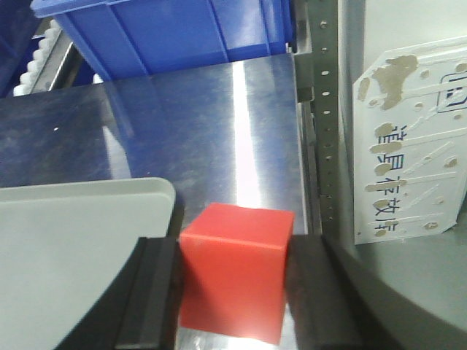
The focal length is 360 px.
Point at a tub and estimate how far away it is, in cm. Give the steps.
Position in the image: (168, 33)
Edge pixels: (71, 40), (291, 40)
Span in pixels = 291 - 71 = 220 px
Real span ≈ 31.4 cm
Distance = focal length × real span / span in pixels = 360 × 31.4 / 220 = 51.4 cm
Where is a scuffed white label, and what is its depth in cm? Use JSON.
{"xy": [408, 145], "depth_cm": 82.5}
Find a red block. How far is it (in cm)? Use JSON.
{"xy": [234, 281], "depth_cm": 10.8}
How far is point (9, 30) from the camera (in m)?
0.69
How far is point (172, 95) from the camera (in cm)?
49.6
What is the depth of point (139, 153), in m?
0.43
